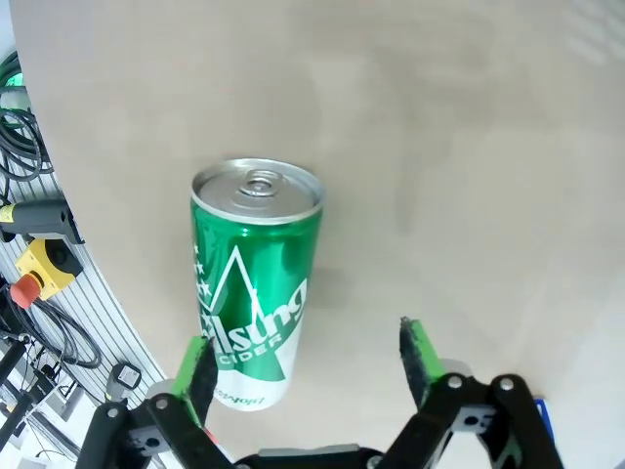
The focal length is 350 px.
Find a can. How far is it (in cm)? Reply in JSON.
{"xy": [255, 207], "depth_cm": 11.7}
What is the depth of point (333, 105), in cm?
13.2
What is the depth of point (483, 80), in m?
0.115
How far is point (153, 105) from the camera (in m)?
0.142
